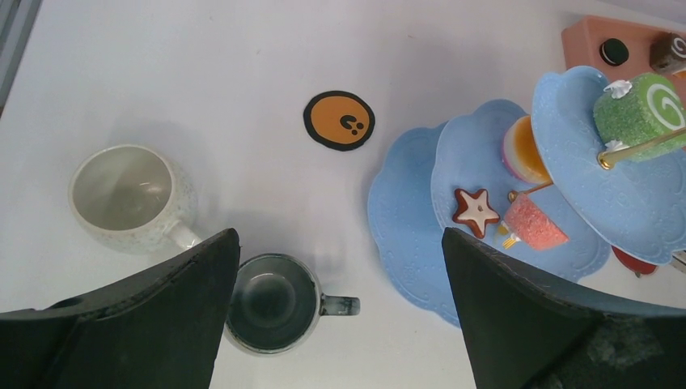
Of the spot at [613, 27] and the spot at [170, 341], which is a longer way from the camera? the spot at [613, 27]
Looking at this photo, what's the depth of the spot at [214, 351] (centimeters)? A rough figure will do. 12 cm
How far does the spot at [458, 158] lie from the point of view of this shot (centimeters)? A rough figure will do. 34 cm
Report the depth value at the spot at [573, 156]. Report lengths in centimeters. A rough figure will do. 25 cm
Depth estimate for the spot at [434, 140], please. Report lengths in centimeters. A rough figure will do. 45 cm
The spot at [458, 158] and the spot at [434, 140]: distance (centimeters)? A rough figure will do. 12 cm
